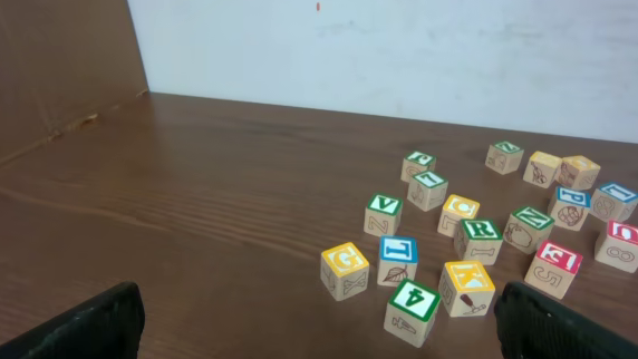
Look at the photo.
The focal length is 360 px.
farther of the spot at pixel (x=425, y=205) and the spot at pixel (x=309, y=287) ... the spot at pixel (x=425, y=205)
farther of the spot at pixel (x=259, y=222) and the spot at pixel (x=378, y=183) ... the spot at pixel (x=378, y=183)
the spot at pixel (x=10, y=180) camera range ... 17.6 inches
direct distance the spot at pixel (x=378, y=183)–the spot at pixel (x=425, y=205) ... 2.8 inches
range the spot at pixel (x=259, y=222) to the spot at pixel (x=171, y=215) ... 3.8 inches
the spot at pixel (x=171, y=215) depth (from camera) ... 15.3 inches
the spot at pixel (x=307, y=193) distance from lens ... 16.8 inches
